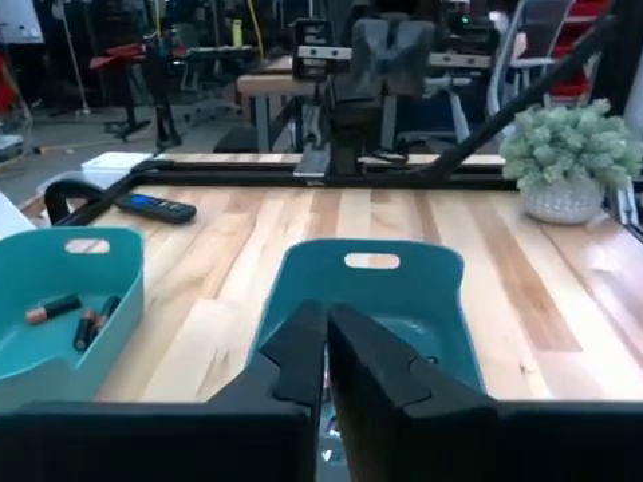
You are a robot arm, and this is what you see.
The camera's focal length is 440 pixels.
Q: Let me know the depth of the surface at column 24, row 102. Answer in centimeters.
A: 438.2 centimeters.
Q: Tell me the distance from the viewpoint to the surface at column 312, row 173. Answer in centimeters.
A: 73.2 centimeters.
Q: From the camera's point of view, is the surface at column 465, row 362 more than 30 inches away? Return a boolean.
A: False
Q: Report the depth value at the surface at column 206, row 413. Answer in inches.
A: 1.4 inches.
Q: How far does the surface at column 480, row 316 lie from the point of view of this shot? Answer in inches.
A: 16.5 inches.
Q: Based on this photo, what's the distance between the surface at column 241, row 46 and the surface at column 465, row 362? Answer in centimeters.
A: 438.1 centimeters.
